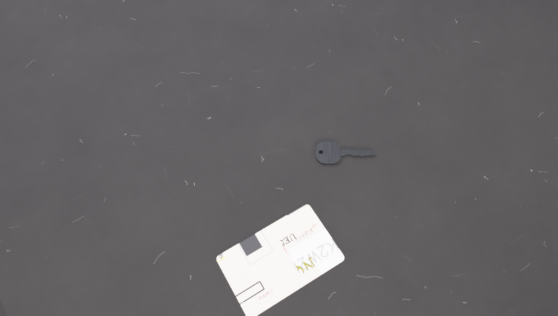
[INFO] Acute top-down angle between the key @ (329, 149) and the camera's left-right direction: 2°
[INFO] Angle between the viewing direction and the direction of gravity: 27°
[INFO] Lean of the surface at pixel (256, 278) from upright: 90°
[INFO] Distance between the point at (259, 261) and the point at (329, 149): 113 mm
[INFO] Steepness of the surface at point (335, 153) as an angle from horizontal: 0°
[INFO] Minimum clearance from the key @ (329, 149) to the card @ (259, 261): 39 mm
